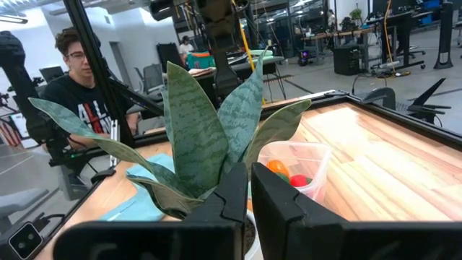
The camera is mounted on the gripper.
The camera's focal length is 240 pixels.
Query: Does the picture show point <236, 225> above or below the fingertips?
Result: Below
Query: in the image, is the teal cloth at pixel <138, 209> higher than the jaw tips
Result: No
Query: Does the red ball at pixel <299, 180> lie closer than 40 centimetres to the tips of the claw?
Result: Yes
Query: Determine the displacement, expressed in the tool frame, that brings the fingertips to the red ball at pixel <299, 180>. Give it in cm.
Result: Right: 9.1 centimetres, down: 13.0 centimetres, forward: 19.9 centimetres
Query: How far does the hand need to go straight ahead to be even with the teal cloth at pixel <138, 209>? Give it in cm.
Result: 25.5 centimetres
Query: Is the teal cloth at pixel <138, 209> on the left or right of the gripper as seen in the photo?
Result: Left
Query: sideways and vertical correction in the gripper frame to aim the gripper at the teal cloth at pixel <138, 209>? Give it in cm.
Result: Left: 17.6 centimetres, down: 23.0 centimetres
